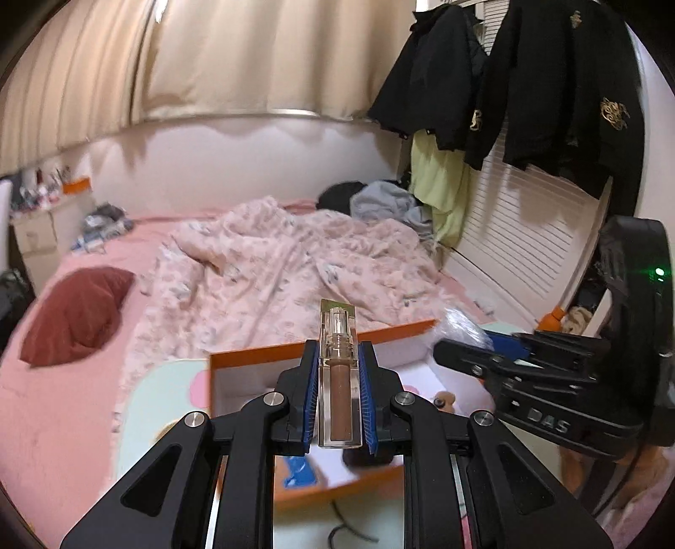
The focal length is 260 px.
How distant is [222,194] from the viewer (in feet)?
4.088

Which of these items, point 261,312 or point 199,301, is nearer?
point 261,312

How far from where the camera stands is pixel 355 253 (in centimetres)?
90.0

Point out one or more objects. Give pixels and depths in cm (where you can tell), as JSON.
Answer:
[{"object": "orange box", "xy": [249, 353], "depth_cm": 20.5}, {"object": "clear lip gloss tube", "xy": [338, 380]}]

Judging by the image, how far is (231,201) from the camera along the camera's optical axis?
1.282m

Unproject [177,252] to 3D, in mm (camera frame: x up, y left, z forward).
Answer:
(101, 531, 755)

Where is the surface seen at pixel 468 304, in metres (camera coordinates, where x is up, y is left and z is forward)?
(-0.081, -0.506, 0.890)

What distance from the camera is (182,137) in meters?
1.000

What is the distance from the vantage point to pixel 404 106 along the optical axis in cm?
98.3

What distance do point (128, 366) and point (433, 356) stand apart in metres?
0.540

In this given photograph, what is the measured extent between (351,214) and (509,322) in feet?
2.934

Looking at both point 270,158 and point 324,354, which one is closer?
point 324,354

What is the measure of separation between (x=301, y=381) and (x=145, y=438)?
215mm

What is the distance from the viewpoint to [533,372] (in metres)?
0.096

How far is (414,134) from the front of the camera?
100.4 cm

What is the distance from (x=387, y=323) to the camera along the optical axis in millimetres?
689

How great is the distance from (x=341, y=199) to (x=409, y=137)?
0.501m

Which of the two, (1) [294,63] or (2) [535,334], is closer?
(2) [535,334]
